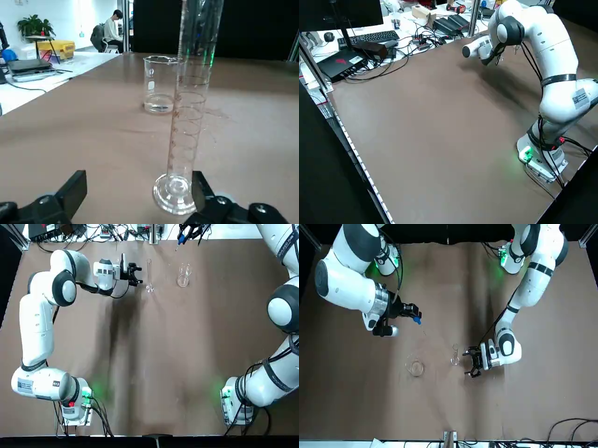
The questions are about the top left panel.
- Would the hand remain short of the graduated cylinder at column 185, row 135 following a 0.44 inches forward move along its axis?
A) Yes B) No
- A
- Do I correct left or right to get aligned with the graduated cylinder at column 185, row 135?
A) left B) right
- B
